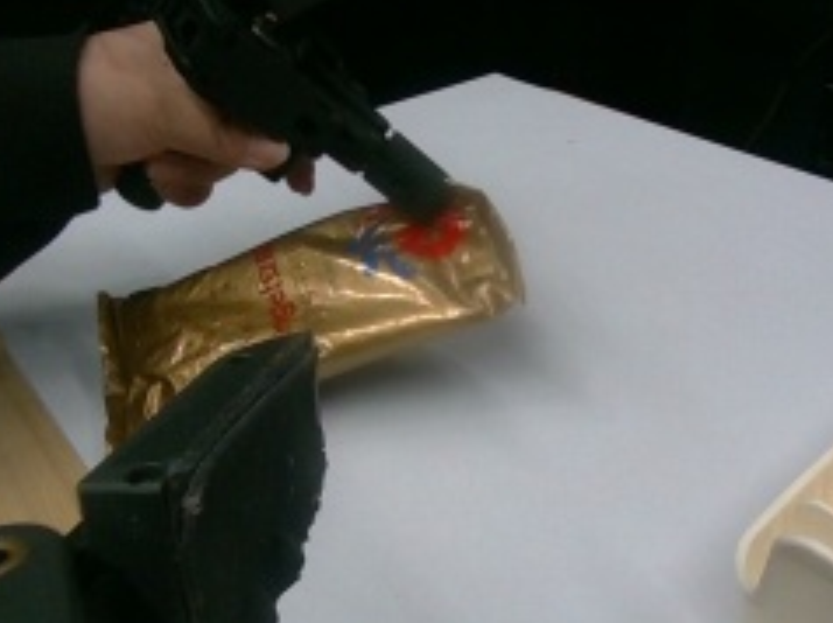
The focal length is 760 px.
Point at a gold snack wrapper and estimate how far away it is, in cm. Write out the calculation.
Position in the image: (372, 281)
Opposite edges: (102, 372), (507, 237)
Size in the image = √((507 - 102)² + (372 - 237)²) = 427 px
True size ≈ 19.3 cm
Distance = focal length · true size / size in the image = 760 · 19.3 / 427 = 34.4 cm
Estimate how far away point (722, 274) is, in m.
0.45
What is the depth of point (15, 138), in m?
0.30
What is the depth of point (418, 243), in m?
0.35
